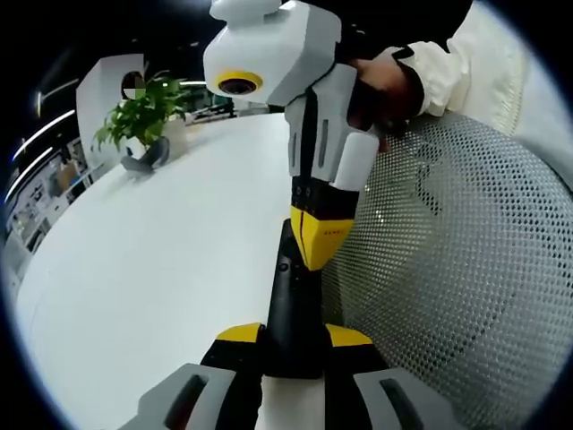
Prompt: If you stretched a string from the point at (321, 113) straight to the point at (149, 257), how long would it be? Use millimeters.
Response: Approx. 227 millimeters.

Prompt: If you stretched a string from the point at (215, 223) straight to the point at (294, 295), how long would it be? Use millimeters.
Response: Approx. 145 millimeters.

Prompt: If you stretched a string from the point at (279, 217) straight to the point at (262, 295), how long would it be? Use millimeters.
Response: Approx. 103 millimeters.

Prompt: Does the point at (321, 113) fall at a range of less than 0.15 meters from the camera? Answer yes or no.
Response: Yes.

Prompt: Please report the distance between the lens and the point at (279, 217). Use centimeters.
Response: Approx. 22.2 centimeters.

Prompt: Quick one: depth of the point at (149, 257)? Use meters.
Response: Approx. 0.172 meters.

